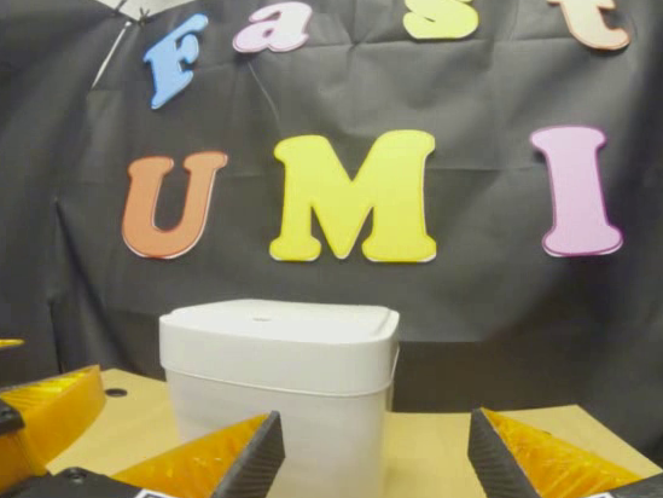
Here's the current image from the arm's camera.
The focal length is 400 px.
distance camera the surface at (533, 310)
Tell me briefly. Around 64.0 cm.
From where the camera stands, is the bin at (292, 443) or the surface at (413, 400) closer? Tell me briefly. The bin at (292, 443), by the look of it.
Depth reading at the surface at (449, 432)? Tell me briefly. Around 59.9 cm.
